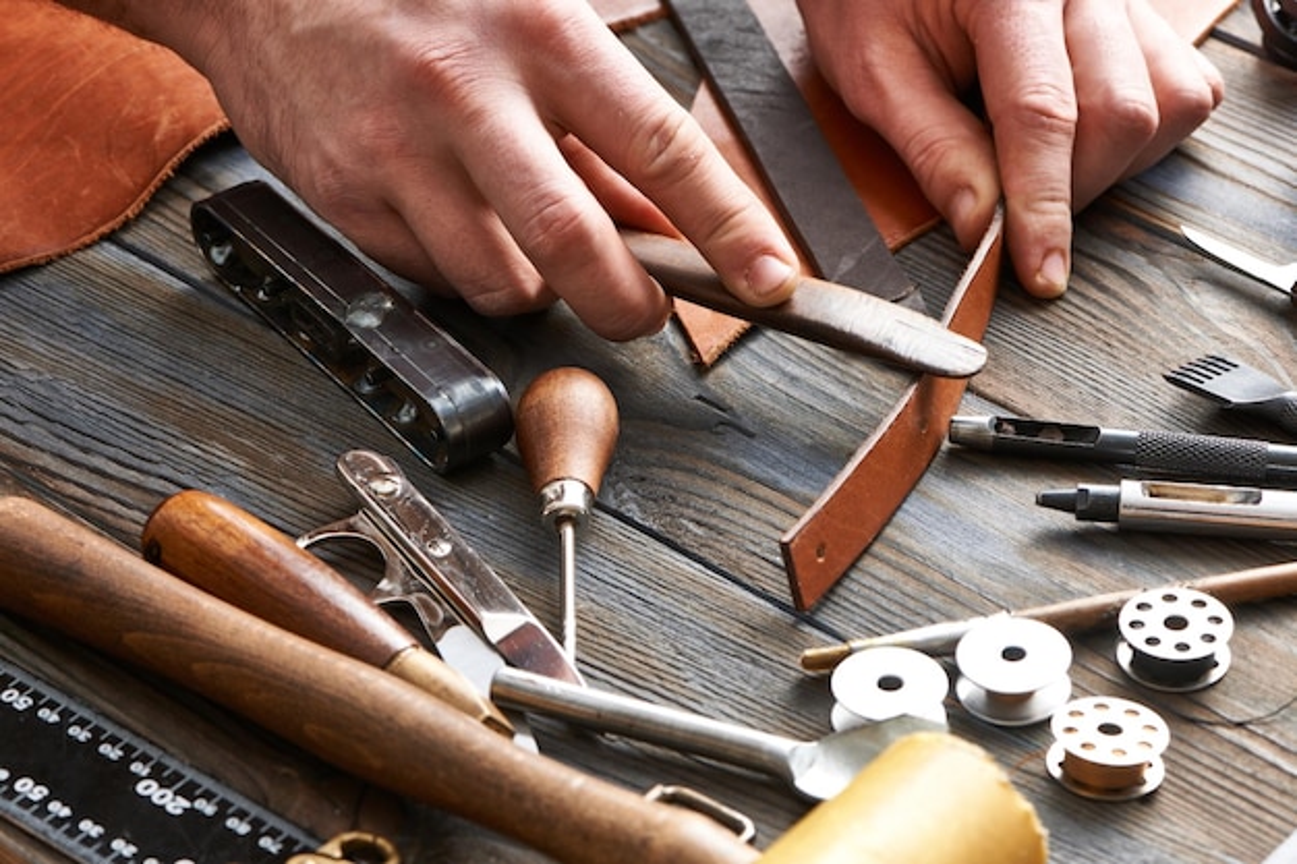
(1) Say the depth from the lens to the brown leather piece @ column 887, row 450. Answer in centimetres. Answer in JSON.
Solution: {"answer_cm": 67.6}
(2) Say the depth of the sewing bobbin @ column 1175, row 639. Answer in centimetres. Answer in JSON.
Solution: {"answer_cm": 62.5}
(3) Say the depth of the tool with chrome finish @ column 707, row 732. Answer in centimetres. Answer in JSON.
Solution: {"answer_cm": 60.8}
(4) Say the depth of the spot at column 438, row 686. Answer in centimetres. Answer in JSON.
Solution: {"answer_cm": 60.6}
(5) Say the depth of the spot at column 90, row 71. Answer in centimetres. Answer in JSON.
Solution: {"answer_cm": 82.9}
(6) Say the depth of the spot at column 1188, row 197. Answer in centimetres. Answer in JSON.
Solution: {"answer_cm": 79.9}
